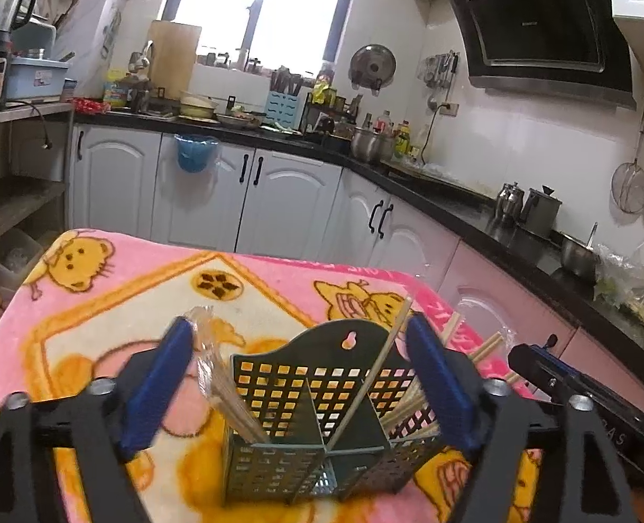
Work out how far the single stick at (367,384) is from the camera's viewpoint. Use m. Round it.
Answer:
0.25 m
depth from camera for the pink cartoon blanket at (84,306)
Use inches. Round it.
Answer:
14 in
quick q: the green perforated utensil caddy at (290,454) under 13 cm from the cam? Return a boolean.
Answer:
false
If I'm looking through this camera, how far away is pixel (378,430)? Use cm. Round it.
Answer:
22 cm
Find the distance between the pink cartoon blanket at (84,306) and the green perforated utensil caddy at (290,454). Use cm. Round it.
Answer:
35 cm
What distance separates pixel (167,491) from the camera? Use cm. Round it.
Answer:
20 cm
